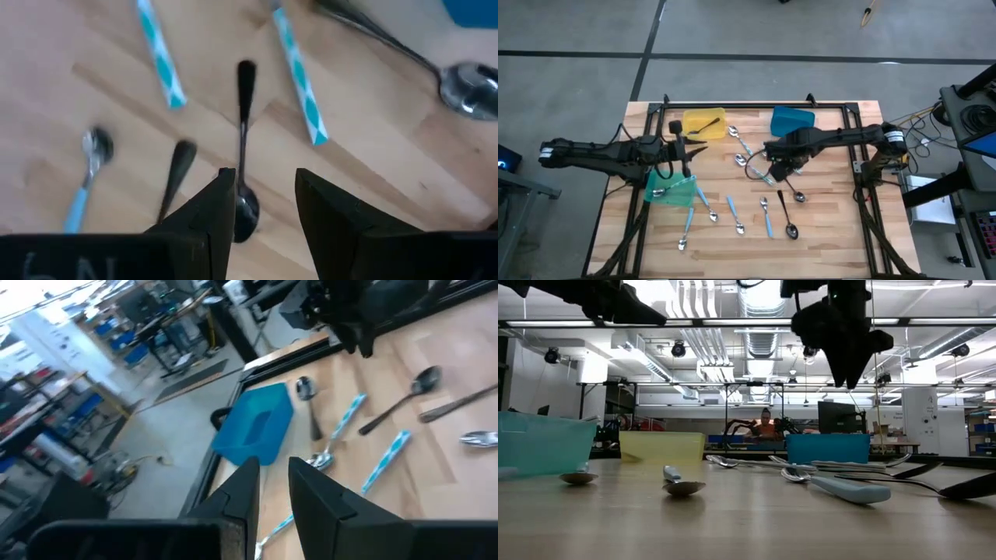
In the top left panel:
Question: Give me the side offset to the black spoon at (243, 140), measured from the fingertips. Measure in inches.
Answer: left 0.6 inches

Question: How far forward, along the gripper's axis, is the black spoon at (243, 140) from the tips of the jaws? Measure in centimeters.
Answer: approximately 12.6 centimeters

